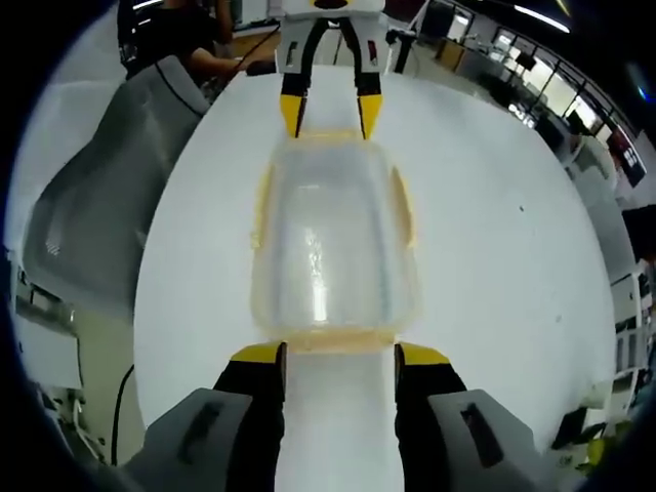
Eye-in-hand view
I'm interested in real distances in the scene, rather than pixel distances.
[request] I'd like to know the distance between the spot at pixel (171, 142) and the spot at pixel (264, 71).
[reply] ~0.308 m
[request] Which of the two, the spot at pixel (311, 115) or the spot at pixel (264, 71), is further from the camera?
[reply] the spot at pixel (264, 71)
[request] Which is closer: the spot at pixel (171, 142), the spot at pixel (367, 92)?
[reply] the spot at pixel (367, 92)
